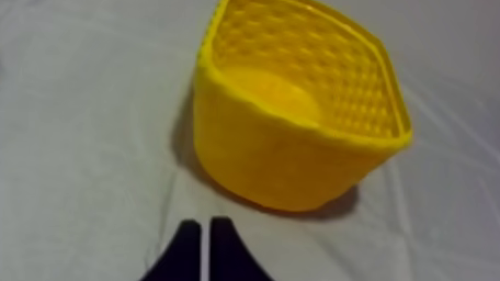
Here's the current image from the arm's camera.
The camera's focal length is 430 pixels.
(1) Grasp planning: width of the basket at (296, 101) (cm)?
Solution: Around 16.3 centimetres.
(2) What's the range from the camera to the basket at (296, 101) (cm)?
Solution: Around 47.9 centimetres.
